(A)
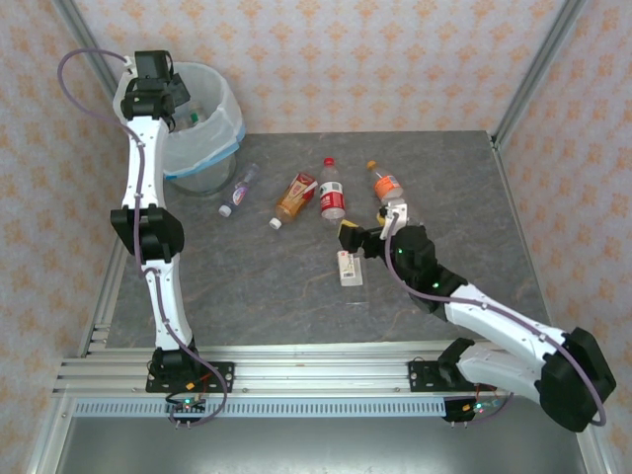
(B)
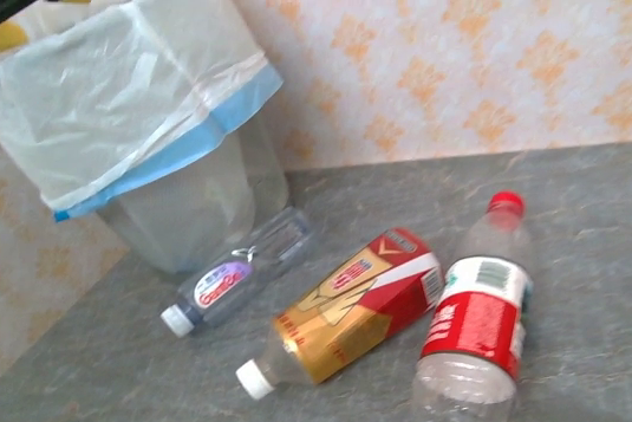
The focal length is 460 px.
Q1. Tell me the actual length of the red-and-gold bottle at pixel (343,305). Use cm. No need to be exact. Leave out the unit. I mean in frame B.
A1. 18

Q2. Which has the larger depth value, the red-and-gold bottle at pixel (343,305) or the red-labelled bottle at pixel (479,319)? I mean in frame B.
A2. red-and-gold bottle

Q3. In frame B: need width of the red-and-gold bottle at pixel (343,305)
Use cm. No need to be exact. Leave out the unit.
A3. 7

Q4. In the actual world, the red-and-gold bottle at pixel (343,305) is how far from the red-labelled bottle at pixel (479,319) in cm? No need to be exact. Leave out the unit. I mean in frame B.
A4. 11

